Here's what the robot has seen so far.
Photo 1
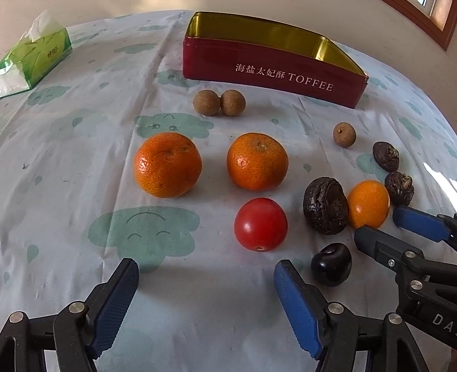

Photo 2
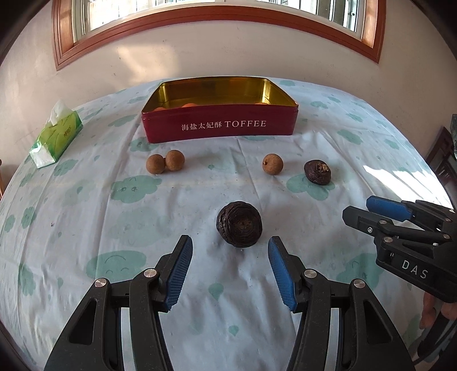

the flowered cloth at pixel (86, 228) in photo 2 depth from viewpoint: 14.5 cm
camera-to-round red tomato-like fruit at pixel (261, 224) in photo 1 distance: 11.7 cm
